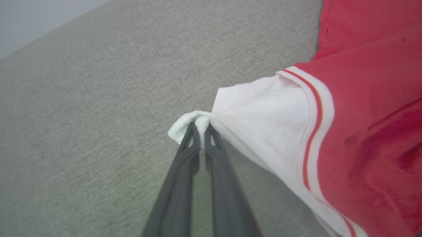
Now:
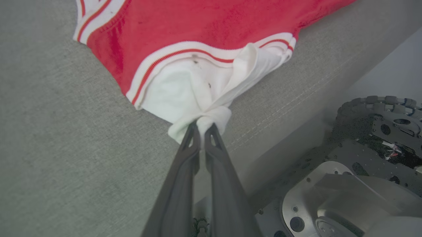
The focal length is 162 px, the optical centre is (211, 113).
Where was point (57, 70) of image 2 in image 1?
[93, 200]
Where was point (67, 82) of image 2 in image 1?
[104, 218]
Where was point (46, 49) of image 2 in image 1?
[81, 168]
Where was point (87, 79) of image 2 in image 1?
[129, 217]
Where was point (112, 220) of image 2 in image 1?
out of view
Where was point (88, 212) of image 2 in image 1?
out of view
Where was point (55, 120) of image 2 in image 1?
out of view
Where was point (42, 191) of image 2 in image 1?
out of view
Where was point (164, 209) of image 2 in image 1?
on the gripper
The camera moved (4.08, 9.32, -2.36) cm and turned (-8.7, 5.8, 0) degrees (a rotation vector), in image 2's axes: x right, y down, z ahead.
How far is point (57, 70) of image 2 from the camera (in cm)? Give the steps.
Match in image 1: (93, 200)
Lens distortion: too large to triangulate
Depth by eye ≈ 14.9 cm
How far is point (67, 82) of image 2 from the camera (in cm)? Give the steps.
Match in image 1: (104, 218)
Lens distortion: too large to triangulate
Depth by eye ≈ 14.7 cm
